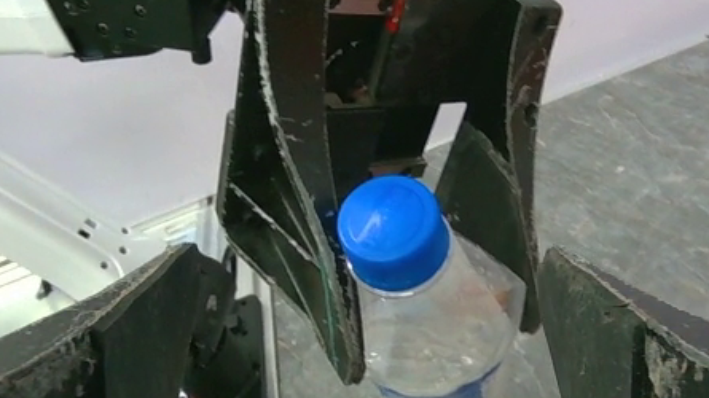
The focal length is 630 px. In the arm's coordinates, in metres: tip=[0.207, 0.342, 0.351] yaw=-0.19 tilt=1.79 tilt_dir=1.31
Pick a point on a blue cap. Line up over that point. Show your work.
Blue cap: pixel (391, 226)
Spot straight below the gripper: below the picture
Error right in the picture: about 0.003 m
Error up in the picture: about 0.020 m
Picture right, in the arm's axes = (cos(yaw), sin(yaw)) = (cos(-0.19), sin(-0.19)) = (0.982, -0.189)
Picture up, in the arm's axes = (-sin(yaw), cos(yaw)) = (0.189, 0.982)
Move = error right * picture right + error up * picture up = 0.003 * (0.982, -0.189) + 0.020 * (0.189, 0.982) = (0.007, 0.019) m
Goal = tip + move = (0.207, 0.342) + (0.007, 0.019) = (0.214, 0.361) m
Distance to move = sqrt(0.007^2 + 0.019^2) = 0.02025 m
Lined up before the move (within 0.02 m)? 0.02025 >= 0.02, so no
